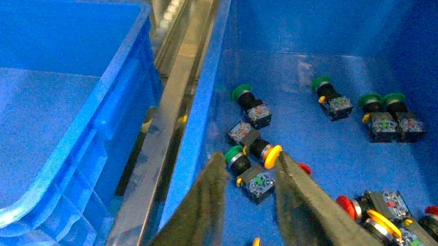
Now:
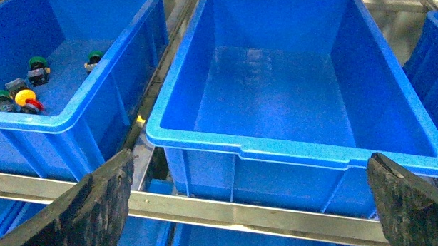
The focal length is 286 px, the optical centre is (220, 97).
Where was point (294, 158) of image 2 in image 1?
hidden
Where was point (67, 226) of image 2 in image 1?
on the gripper
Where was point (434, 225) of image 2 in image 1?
on the gripper
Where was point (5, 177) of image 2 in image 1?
out of view
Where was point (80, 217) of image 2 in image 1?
on the gripper
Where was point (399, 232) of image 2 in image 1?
on the gripper
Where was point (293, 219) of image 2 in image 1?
out of view
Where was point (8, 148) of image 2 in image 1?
out of view
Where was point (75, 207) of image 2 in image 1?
on the gripper
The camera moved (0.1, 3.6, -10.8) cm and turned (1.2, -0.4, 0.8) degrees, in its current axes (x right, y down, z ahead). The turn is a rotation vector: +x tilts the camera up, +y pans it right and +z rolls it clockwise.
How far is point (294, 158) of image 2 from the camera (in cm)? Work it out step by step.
Same point in image 1: hidden, so can't triangulate
Estimated depth ≈ 30.7 cm
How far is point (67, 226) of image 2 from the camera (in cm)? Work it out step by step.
Same point in image 1: it moves with the camera, so can't triangulate
Estimated depth ≈ 6.7 cm
